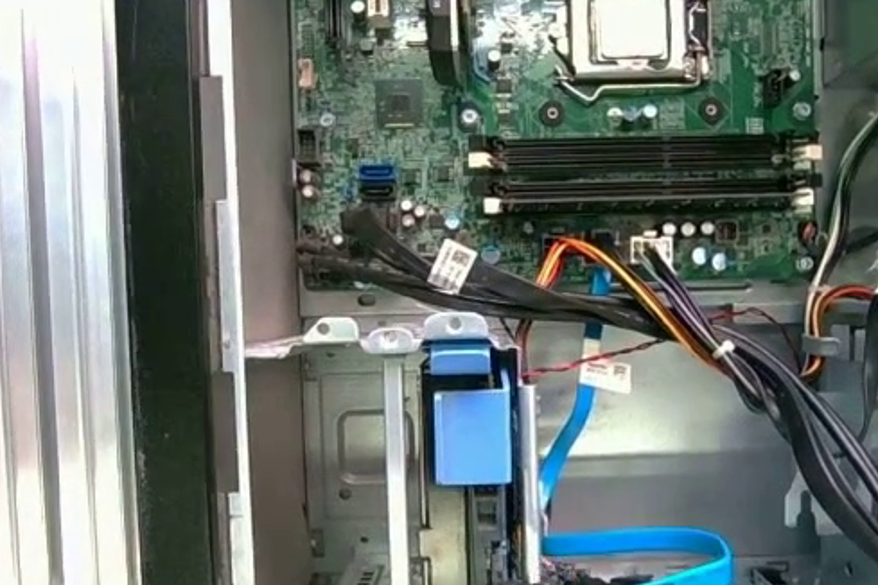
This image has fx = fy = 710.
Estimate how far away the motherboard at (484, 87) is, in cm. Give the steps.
Real span ~ 24.2 cm
Edges: (295, 87), (814, 87)
Span in the image = 814 - 295 = 519 px
Depth = focal length * real span / span in the image = 710 * 24.2 / 519 = 33.1 cm
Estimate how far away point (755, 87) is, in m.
0.332
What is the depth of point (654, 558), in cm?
35.5
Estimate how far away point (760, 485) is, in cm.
35.8
